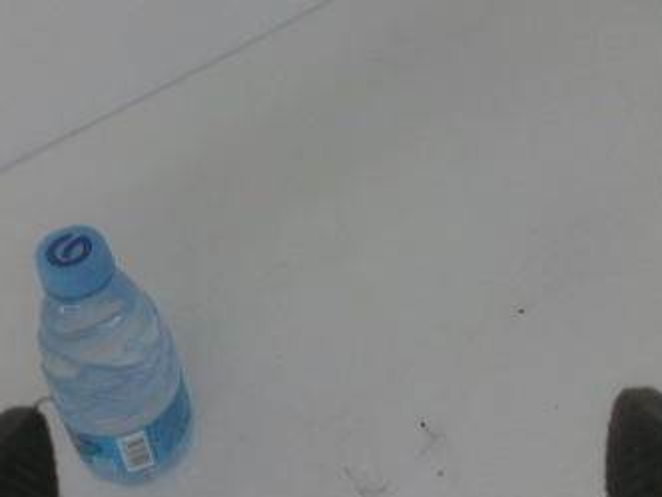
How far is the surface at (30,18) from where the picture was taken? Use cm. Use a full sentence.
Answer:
From where the picture was taken, the surface at (30,18) is about 60.4 cm away.
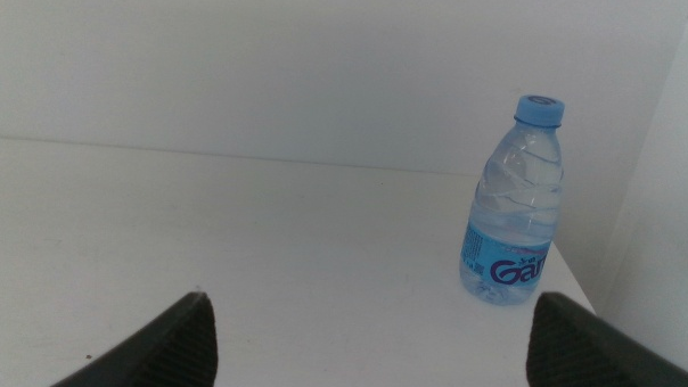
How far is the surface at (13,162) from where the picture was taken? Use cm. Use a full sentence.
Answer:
From where the picture was taken, the surface at (13,162) is about 57.5 cm away.
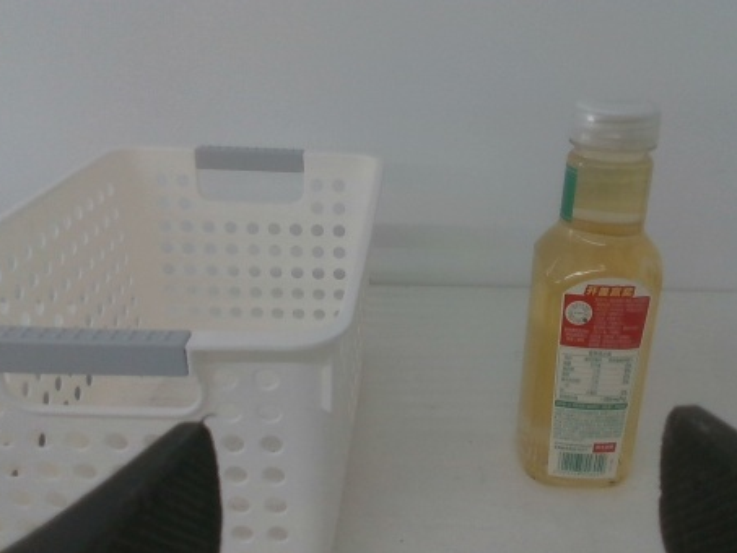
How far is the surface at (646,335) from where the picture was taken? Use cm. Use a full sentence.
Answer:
From where the picture was taken, the surface at (646,335) is about 35.3 cm away.
